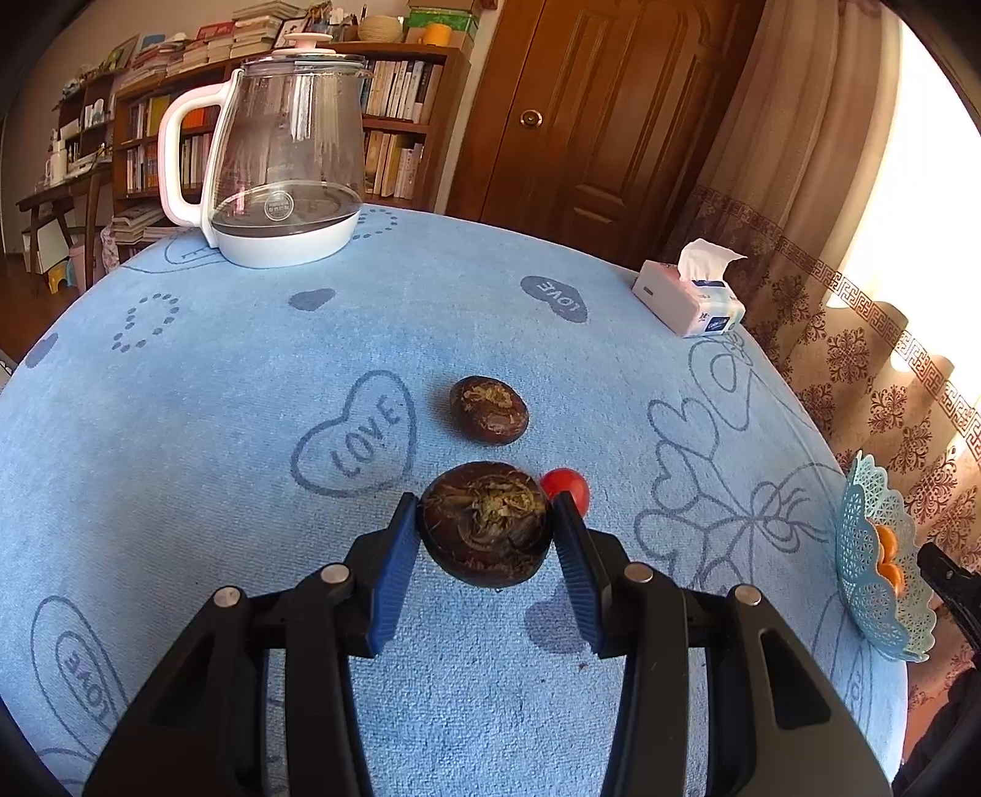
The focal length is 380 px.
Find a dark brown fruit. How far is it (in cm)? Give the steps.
Pixel: (482, 513)
Opposite edges: (419, 524), (545, 524)
Apparent size = 545 - 419 = 126 px
Actual size ≈ 3.8 cm
Distance from the camera = focal length * actual size / apparent size = 380 * 3.8 / 126 = 11.5 cm
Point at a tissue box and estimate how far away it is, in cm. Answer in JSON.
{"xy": [690, 308], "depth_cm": 34.2}
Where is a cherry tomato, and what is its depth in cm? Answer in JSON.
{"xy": [563, 480], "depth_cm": 16.1}
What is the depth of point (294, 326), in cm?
21.6
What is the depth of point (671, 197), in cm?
109.7
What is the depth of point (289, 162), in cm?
22.6
